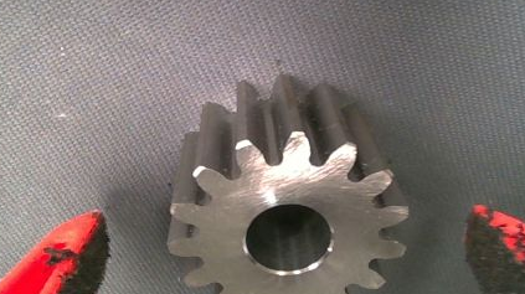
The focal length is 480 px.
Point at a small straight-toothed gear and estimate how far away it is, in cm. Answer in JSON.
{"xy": [257, 241], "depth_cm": 9.6}
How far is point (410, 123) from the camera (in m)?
0.105
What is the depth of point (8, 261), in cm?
11.3
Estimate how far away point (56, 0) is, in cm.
9.1
